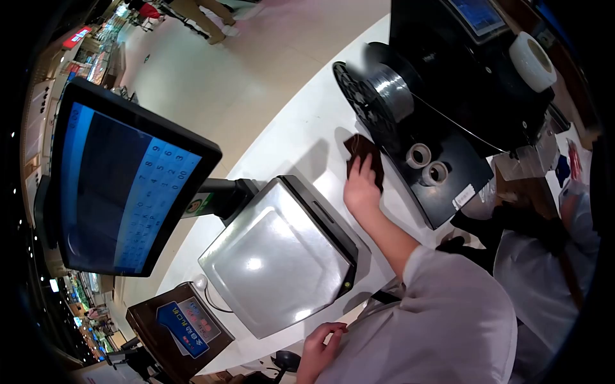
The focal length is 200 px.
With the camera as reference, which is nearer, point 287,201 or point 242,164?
point 287,201

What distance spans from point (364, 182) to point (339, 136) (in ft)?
0.522

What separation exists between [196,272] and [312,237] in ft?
2.051

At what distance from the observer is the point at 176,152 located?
0.204 metres

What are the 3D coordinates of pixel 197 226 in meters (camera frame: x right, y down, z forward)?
(-0.441, 0.162, 0.705)

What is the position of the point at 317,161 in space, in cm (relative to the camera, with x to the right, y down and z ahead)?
(3.2, -7.1, 54.8)

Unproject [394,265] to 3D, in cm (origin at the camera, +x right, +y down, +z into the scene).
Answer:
(19.0, 16.9, 37.0)

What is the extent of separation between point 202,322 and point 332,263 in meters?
0.646

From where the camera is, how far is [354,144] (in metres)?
0.513

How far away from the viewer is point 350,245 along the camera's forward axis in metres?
0.450

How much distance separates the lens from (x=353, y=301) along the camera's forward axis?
0.506 m

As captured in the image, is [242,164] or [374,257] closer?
[374,257]

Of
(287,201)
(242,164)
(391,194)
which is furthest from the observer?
(242,164)

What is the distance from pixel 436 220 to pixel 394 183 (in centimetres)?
15.2

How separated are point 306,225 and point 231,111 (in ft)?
5.981

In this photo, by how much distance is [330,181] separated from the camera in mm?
540

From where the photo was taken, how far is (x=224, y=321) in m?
0.646

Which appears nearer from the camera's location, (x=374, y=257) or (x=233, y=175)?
(x=374, y=257)

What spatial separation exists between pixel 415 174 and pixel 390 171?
0.258 feet

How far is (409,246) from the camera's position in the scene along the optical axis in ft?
1.215

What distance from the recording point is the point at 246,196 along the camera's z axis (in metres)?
0.532

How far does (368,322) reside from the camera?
356 mm

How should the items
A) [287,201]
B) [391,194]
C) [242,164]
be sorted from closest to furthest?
[287,201]
[391,194]
[242,164]
